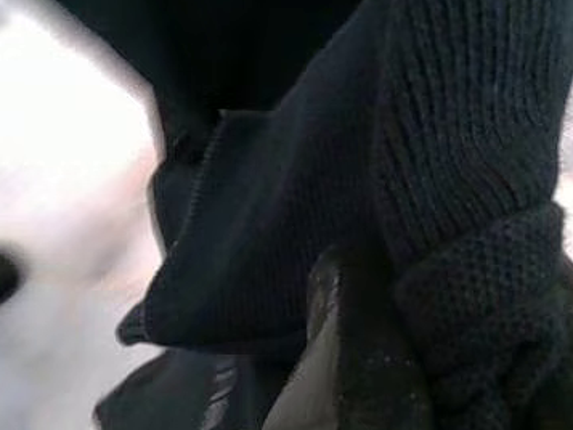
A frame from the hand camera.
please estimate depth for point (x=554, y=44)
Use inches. 2.6 in
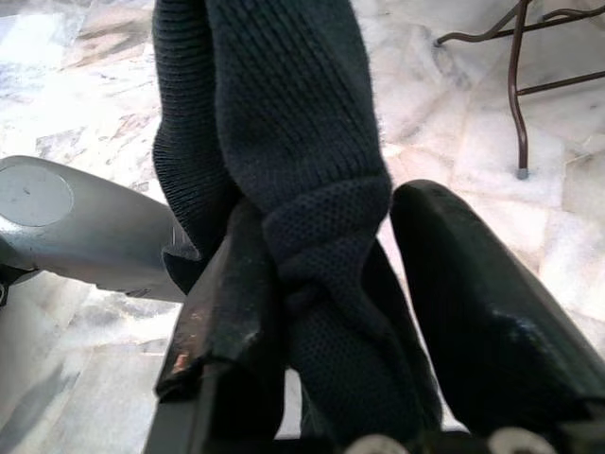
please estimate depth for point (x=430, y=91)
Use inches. 48.0 in
